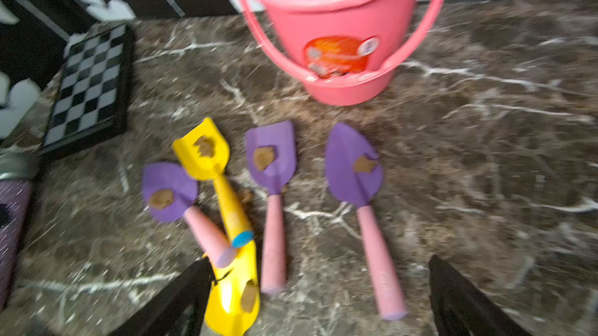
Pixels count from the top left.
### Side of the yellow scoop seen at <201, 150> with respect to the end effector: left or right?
left

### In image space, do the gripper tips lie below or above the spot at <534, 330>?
above

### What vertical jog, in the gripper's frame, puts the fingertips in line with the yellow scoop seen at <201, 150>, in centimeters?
8.0 cm down

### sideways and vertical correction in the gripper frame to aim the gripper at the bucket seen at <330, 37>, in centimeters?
1.1 cm right, 7.4 cm up

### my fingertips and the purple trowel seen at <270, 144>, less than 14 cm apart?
no

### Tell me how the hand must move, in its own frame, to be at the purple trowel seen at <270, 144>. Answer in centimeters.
7.0 cm left, 6.2 cm down, 22.6 cm forward

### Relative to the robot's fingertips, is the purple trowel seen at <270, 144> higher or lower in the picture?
higher

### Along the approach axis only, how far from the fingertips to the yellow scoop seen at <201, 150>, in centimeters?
24.3 cm

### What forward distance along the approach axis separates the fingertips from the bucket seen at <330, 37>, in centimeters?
17.9 cm

